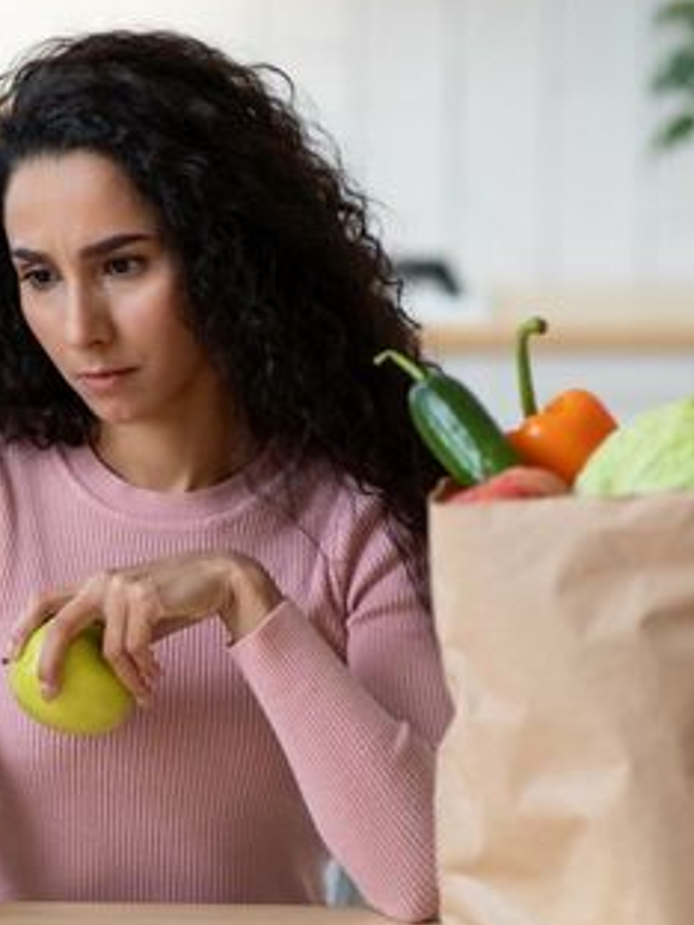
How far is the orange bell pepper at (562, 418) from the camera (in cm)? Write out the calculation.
Edges: (517, 327), (599, 446)
True span: about 7.8 cm
Span in pixels = sqrt((599 - 517)^2 + (446 - 327)^2) = 145 px
Focal length: about 3720 px
Depth = focal length * true span / span in pixels = 3720 * 7.8 / 145 = 200.1 cm
